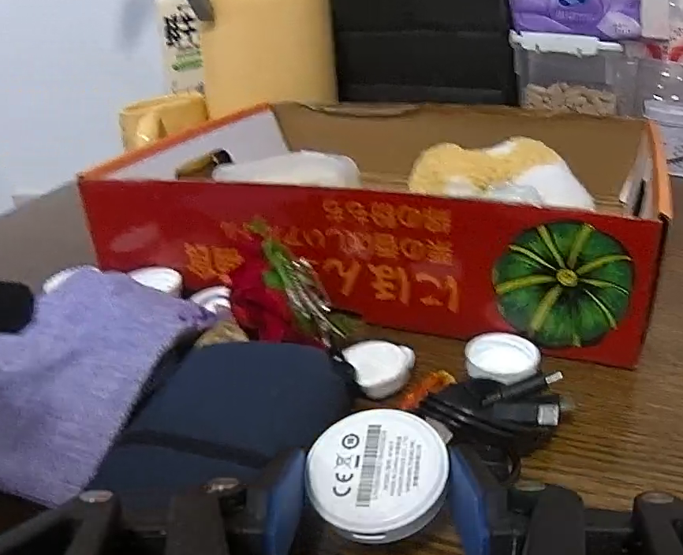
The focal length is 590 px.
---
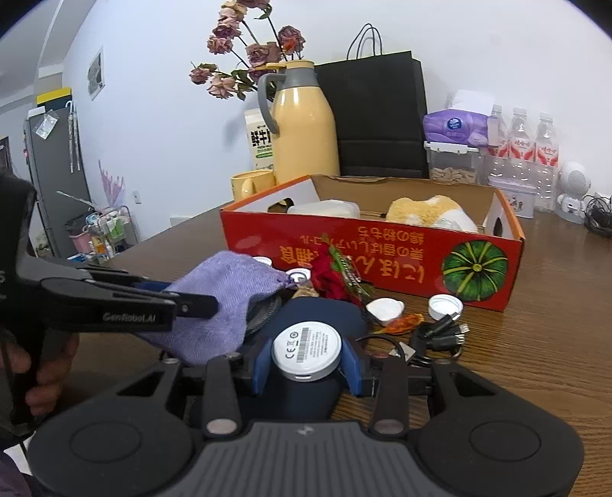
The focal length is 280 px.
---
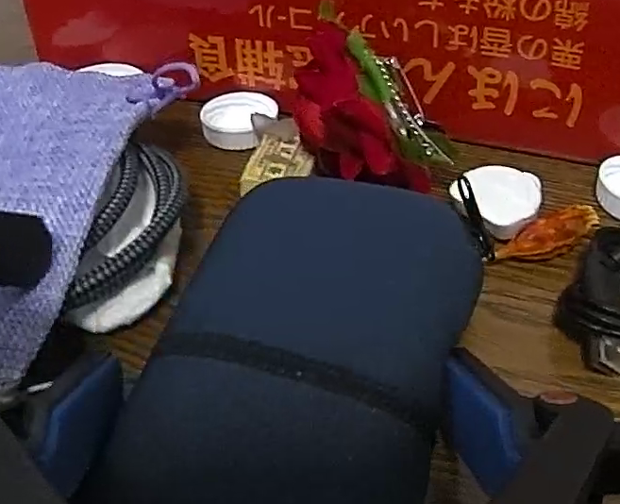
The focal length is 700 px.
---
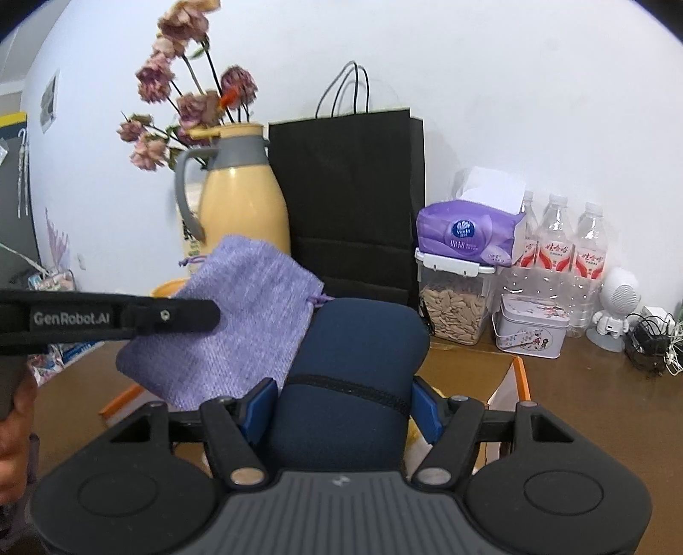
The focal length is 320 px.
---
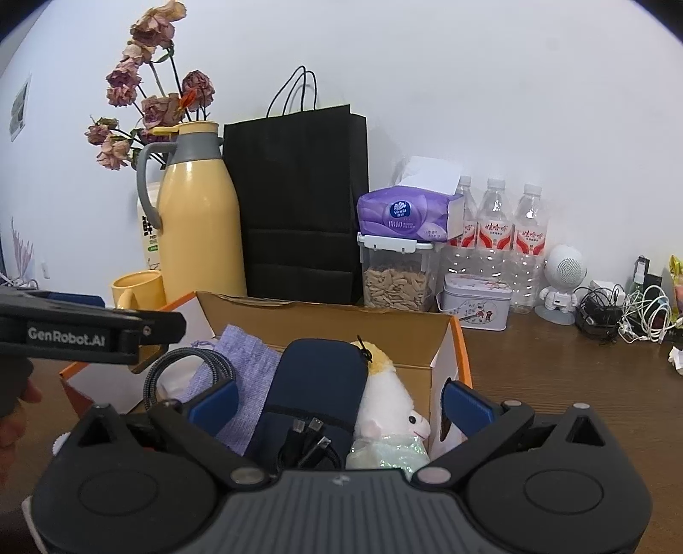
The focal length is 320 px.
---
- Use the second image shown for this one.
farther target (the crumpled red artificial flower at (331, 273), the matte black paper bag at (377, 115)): the matte black paper bag
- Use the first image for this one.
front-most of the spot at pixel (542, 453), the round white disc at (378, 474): the round white disc at (378, 474)
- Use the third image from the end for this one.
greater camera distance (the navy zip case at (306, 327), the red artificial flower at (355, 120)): the red artificial flower
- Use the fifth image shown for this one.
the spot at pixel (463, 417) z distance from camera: 0.115 metres
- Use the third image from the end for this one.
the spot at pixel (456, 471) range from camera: 0.149 metres
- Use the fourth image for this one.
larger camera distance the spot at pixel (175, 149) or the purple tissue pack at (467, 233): the spot at pixel (175, 149)
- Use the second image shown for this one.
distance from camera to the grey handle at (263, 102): 0.460 metres
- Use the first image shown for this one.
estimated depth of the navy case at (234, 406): 0.193 metres
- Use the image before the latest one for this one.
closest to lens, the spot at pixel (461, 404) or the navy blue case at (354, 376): the spot at pixel (461, 404)
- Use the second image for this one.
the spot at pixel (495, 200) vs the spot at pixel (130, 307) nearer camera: the spot at pixel (130, 307)
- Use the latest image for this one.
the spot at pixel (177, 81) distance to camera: 0.551 metres
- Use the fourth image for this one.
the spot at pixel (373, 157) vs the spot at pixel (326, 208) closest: the spot at pixel (373, 157)
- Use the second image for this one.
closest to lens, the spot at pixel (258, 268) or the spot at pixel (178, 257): the spot at pixel (258, 268)
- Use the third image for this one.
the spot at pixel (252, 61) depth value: 0.267 metres
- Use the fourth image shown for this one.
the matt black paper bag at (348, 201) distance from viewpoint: 0.460 metres
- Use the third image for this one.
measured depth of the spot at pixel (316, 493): 0.116 metres
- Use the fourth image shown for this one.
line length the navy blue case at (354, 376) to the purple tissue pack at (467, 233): 0.313 metres
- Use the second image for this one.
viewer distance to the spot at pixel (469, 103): 0.433 metres
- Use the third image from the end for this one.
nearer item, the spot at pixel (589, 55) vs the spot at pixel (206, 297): the spot at pixel (206, 297)
